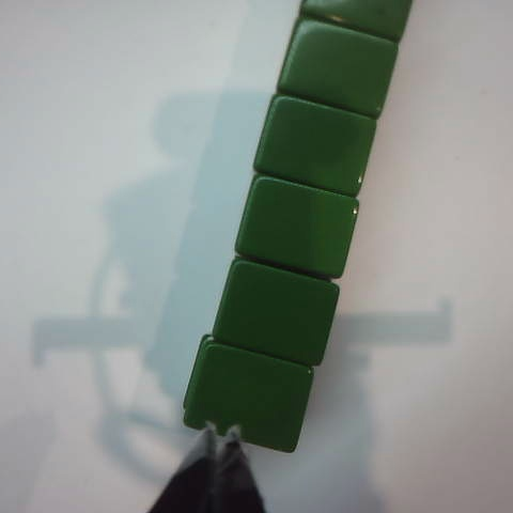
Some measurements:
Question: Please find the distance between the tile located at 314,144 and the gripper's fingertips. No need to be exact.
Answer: The gap is 13 cm.

